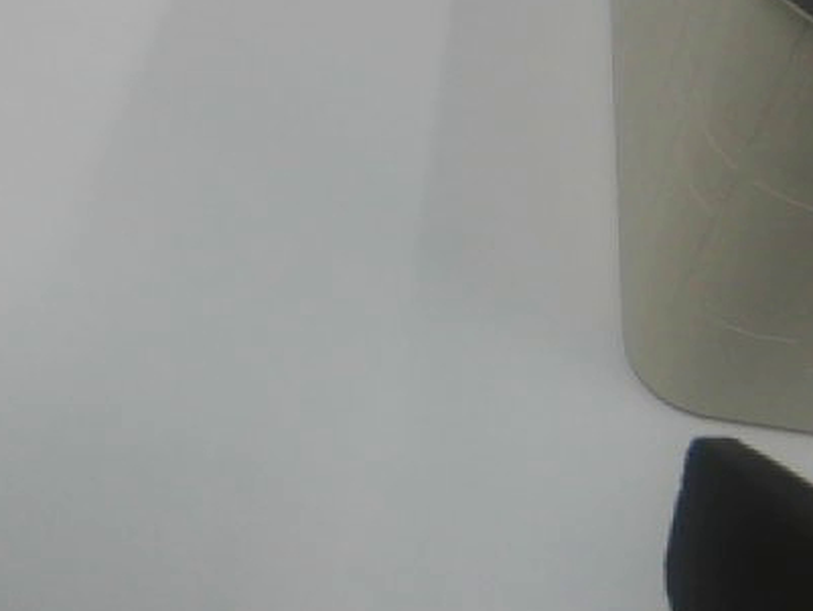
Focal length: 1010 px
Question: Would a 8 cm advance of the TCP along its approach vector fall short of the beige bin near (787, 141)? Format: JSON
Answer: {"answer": true}

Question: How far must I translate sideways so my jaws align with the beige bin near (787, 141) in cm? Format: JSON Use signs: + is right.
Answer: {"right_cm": 14.2}

